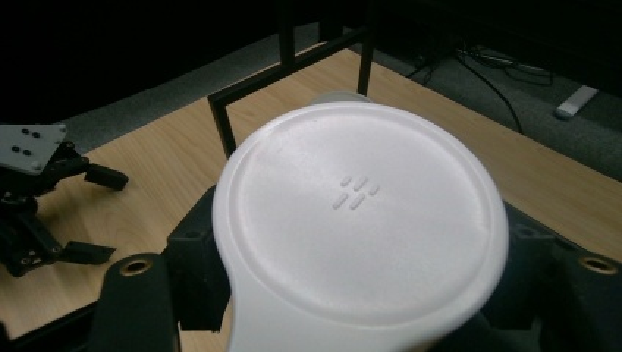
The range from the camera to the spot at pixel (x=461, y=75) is 165.9 centimeters.
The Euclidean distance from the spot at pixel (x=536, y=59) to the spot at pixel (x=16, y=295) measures 49.4 centimeters.
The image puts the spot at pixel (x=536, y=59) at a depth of 24.3 centimeters.
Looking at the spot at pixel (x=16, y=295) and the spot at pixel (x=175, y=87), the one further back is the spot at pixel (x=175, y=87).
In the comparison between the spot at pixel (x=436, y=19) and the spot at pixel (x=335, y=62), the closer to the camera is the spot at pixel (x=436, y=19).
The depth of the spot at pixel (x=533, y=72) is 167.4 centimeters.
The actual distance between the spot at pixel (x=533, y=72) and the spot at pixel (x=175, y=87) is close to 181.3 centimeters.
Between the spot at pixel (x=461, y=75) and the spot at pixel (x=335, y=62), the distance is 136.7 centimeters.
